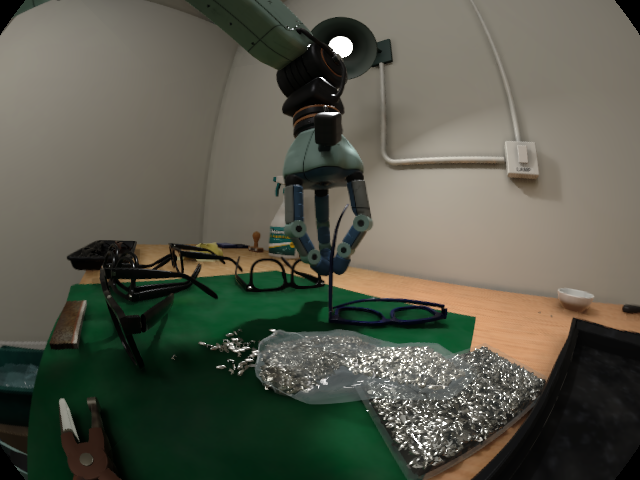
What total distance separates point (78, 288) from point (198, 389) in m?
0.28

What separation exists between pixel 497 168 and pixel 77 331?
2.411 ft

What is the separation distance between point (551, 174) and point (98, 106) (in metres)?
2.00

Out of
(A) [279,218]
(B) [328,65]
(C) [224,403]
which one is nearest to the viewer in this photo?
(C) [224,403]

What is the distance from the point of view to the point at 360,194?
0.751ft

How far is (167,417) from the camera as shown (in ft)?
0.24

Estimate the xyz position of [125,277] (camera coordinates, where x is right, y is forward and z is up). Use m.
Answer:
(-0.205, 0.178, -0.039)

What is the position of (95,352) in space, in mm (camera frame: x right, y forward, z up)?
(-169, 97, -85)

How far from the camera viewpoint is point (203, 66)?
1203 mm

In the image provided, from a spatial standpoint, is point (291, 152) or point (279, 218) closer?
point (291, 152)

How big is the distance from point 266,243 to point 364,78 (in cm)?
74.8

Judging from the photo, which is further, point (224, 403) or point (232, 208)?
point (232, 208)

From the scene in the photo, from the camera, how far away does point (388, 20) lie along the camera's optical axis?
21.69 inches

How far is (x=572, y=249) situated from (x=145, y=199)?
1846mm

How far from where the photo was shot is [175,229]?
1.28 m

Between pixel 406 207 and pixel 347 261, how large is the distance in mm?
396

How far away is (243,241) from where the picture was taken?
3.516 feet

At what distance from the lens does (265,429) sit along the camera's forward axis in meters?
0.09

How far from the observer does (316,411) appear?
10.4 cm

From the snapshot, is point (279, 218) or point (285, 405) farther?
point (279, 218)

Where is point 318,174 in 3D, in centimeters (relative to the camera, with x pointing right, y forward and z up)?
(-0.1, 21.8, 6.4)

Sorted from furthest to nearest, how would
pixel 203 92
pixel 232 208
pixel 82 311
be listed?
pixel 203 92, pixel 232 208, pixel 82 311

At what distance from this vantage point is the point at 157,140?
1.10 meters
